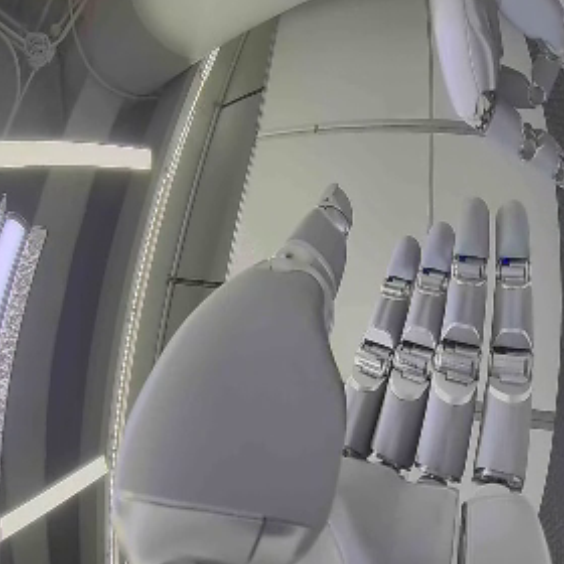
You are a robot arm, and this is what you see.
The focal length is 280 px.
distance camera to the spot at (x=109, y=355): 141.9 centimetres
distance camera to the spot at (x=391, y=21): 106.7 centimetres
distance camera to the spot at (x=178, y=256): 187.0 centimetres
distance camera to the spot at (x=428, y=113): 90.6 centimetres
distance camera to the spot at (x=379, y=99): 102.9 centimetres
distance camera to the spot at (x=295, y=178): 117.6 centimetres
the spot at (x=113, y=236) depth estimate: 167.8 centimetres
